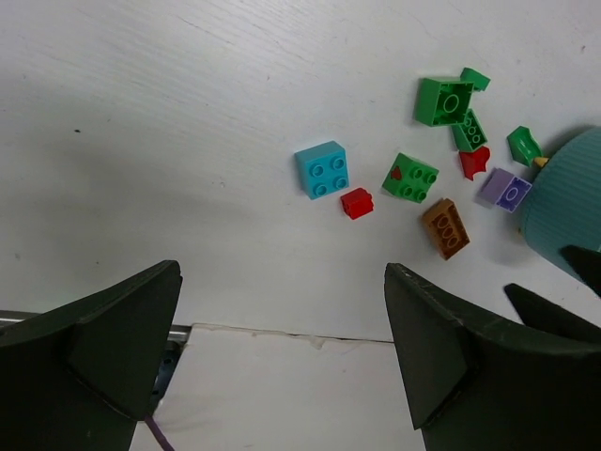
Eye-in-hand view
> Suppose the right side of the image were blacked out. Would the part of the teal divided bowl at <562, 204> be hidden?
A: yes
B: no
A
> Suppose the picture is rotated 180 degrees. Which side of the gripper would the purple brick at <505, 190> then be on, left or right?
A: left
B: right
A
> Suppose the blue brick at <320, 163> stays put and the purple brick at <505, 190> gets nudged away from it. Seen from the camera, does the purple brick at <505, 190> slide right or left?
A: right
B: left
A
